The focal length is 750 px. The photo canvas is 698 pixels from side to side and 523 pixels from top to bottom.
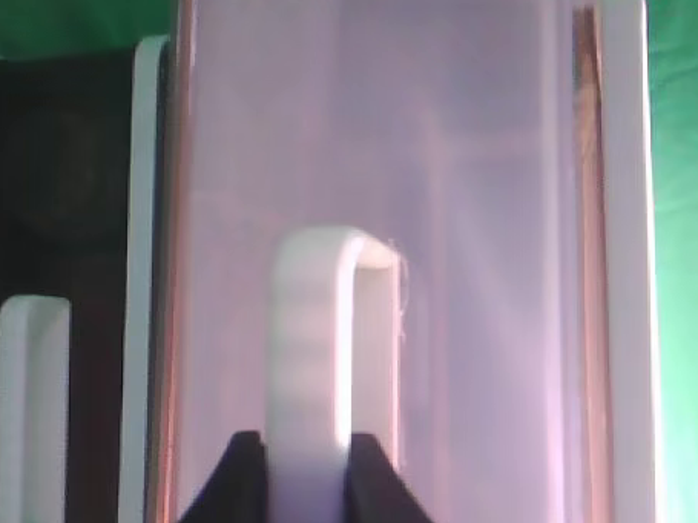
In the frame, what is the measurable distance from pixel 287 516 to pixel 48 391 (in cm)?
23.0

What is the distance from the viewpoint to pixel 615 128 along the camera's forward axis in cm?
27.3

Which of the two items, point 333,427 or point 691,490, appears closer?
point 333,427

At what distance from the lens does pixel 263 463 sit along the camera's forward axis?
0.101 meters

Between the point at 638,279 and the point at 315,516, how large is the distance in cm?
19.8

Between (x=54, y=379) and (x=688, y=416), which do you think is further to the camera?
(x=688, y=416)

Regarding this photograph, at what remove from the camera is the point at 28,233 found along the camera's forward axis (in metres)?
0.336

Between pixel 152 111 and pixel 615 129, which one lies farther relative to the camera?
pixel 152 111

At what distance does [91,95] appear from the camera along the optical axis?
350 millimetres

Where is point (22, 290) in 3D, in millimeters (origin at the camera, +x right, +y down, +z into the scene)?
(-147, 13, 331)

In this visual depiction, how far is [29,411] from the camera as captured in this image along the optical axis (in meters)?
0.286

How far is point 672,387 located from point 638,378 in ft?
0.770

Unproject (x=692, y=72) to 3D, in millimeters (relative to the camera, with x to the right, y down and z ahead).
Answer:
(220, -121, 501)

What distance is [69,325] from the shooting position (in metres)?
0.322

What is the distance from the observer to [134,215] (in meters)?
0.329

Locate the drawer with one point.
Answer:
(471, 226)

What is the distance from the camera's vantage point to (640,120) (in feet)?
0.894
